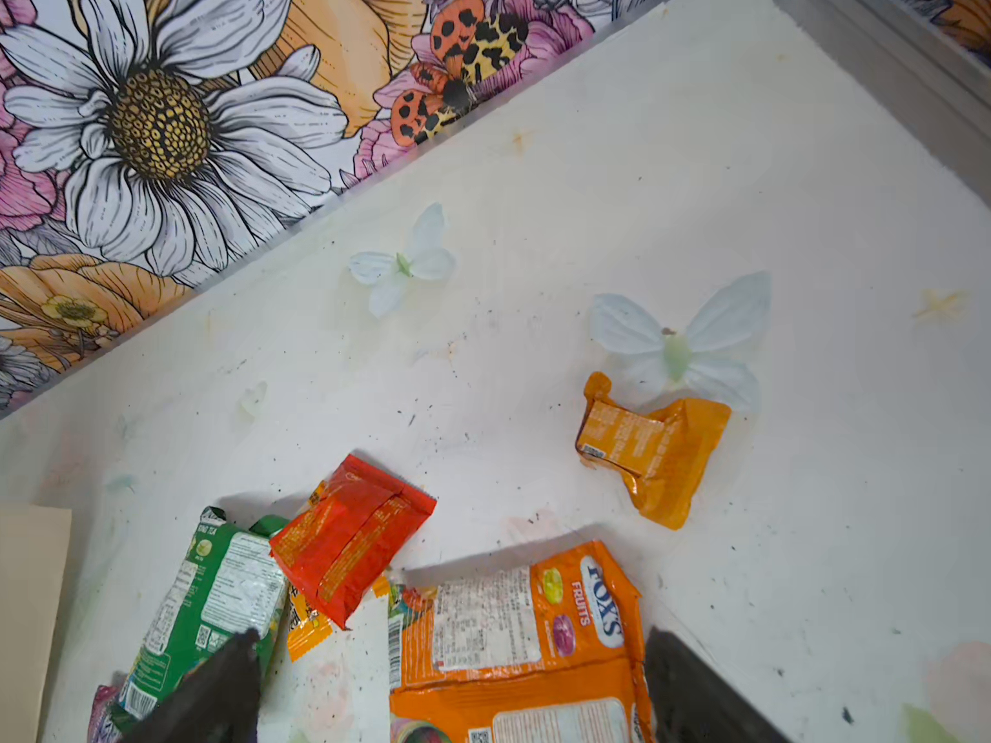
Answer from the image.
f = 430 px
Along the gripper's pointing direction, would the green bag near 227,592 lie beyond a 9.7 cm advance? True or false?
True.

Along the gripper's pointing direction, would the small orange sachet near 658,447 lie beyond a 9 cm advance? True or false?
True.

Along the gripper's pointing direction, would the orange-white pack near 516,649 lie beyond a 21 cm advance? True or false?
False.

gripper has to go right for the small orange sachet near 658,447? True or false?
True.

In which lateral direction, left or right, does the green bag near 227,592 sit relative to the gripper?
Left.

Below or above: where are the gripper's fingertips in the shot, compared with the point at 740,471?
Below.

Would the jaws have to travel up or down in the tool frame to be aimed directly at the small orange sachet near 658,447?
Down.

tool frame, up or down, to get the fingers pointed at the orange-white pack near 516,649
Down.

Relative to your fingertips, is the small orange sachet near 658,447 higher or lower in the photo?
Higher.

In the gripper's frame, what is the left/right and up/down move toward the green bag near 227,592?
Left by 15.3 cm; down by 15.6 cm.

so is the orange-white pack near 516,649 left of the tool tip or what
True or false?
False.

